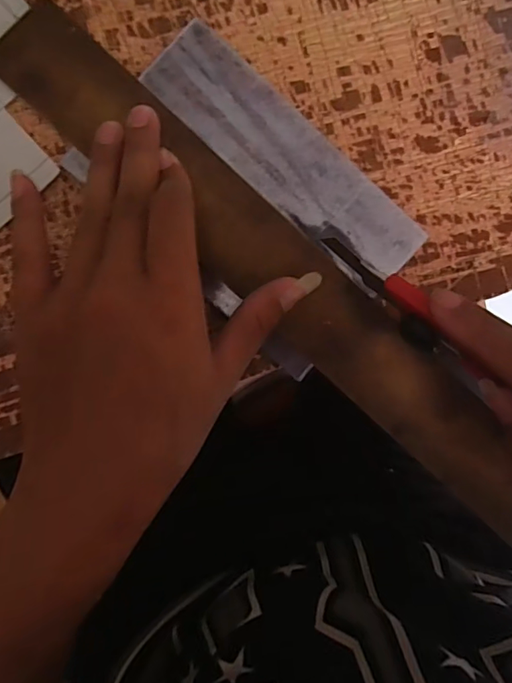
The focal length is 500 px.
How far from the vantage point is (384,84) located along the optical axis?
25.7 cm

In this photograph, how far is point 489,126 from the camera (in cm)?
25.8

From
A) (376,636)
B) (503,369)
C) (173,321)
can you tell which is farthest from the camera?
(376,636)

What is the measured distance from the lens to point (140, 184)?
0.235 m

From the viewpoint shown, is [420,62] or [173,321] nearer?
[173,321]

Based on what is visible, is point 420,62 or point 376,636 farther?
point 376,636

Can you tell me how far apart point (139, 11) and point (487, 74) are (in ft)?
0.632

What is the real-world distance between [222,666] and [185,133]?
300mm

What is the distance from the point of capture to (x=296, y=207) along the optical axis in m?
0.262

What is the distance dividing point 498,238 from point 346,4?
154mm

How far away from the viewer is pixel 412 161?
0.860 feet

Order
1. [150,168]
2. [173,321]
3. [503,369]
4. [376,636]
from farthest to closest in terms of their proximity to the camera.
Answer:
[376,636] → [150,168] → [173,321] → [503,369]

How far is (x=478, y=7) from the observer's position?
25.0 cm

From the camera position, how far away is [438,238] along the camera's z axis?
10.50 inches

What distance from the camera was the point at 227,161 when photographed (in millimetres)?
261

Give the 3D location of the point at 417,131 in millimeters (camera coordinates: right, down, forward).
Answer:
(89, -116, 259)

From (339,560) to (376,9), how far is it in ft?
1.123

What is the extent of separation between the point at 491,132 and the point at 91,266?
0.725ft

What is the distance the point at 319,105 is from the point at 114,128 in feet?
0.354

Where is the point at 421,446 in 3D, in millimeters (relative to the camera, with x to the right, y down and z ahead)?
(90, 55, 274)

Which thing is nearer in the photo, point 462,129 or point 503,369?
point 503,369

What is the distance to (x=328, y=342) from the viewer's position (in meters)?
0.270

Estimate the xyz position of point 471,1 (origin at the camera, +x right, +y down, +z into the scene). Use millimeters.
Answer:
(119, -188, 250)
